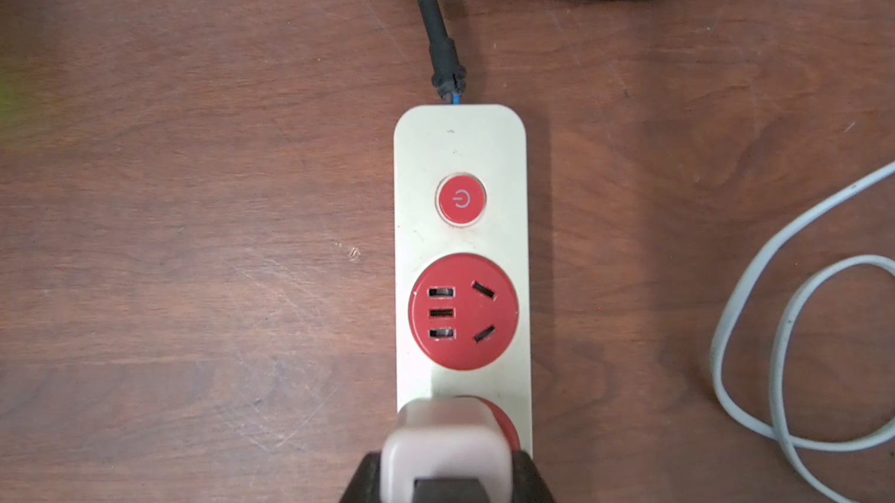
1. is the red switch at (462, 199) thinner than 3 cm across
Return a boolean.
True
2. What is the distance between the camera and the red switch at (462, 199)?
In camera coordinates, the red switch at (462, 199) has a depth of 5.3 in.
